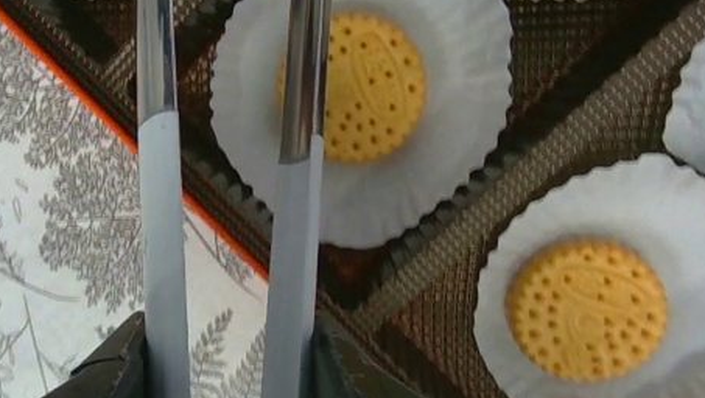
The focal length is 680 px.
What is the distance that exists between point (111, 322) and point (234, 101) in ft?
0.324

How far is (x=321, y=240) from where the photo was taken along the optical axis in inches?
8.95

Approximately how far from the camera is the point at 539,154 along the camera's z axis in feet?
0.652

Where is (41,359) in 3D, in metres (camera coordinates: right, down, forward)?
(-0.123, 0.064, 0.249)

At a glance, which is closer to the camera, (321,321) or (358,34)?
(321,321)

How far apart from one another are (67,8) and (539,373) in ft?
0.654

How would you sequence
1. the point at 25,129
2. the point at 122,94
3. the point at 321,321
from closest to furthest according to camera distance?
the point at 321,321, the point at 122,94, the point at 25,129

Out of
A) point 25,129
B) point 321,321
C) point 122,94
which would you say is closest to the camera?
point 321,321

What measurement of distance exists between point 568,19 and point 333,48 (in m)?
0.072

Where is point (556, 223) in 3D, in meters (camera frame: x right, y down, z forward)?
(0.065, 0.008, 0.233)

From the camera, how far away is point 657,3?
0.685 feet

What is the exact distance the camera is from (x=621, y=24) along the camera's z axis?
0.715 feet

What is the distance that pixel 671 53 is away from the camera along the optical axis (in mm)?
195

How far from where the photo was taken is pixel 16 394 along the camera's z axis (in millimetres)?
250

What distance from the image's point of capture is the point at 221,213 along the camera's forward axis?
0.632 ft

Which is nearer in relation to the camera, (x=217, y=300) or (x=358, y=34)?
(x=358, y=34)

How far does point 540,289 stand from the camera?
233 millimetres

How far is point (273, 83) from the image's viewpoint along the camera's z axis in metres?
0.226

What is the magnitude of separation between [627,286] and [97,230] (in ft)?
0.604

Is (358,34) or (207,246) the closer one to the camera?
(358,34)

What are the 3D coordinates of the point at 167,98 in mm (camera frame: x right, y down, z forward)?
(-34, -18, 119)

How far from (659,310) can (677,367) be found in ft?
0.064

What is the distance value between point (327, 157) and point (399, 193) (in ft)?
0.086
